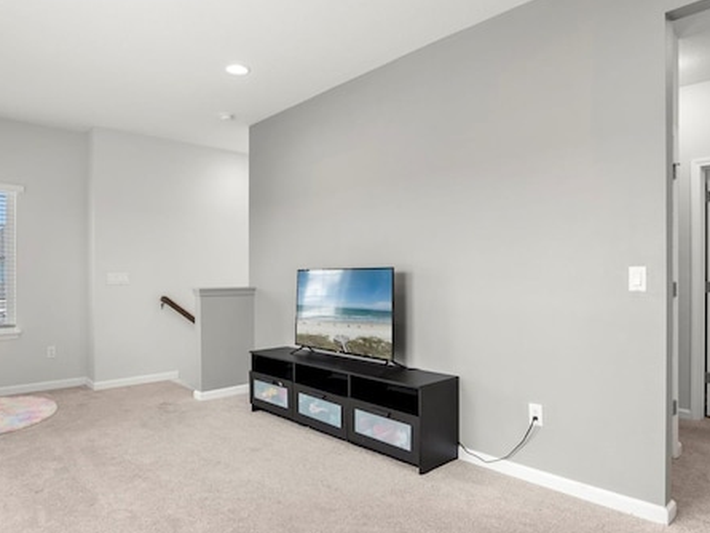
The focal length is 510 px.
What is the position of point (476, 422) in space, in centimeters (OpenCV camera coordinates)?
(72, 93, 309)

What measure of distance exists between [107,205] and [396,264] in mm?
3304

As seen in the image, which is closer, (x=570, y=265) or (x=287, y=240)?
(x=570, y=265)

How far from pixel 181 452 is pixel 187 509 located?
33.4 inches

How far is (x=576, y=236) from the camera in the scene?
8.88 feet

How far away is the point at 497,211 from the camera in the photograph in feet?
9.95

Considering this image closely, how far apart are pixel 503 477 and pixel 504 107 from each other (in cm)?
209

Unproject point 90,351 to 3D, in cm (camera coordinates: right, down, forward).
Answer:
(-277, 89, 514)

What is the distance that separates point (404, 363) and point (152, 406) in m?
2.32

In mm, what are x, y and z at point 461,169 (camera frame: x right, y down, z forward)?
(653, -595, 3206)

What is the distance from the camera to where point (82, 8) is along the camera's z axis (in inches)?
109

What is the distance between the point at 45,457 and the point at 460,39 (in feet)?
12.1

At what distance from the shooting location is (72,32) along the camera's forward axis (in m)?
3.04

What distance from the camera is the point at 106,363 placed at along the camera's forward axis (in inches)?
200

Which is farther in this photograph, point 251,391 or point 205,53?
point 251,391

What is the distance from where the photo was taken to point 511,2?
9.51 feet

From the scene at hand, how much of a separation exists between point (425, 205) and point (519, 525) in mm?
1925

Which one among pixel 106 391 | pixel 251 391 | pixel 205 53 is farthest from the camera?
pixel 106 391

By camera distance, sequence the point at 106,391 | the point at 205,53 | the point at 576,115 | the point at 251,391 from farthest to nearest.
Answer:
the point at 106,391, the point at 251,391, the point at 205,53, the point at 576,115

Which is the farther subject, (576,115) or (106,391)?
(106,391)

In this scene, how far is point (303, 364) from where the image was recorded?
3728mm

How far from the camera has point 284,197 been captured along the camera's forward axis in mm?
4626

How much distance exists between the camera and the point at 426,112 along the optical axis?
3.42 m
